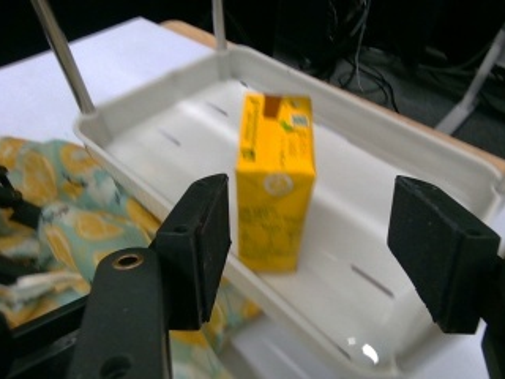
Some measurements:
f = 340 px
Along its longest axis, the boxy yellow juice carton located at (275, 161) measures 0.115m.
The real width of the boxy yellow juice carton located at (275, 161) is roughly 0.038m.
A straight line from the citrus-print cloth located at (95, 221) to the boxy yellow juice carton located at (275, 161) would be 0.133m long.
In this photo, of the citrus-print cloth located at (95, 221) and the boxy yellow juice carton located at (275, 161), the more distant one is the citrus-print cloth.
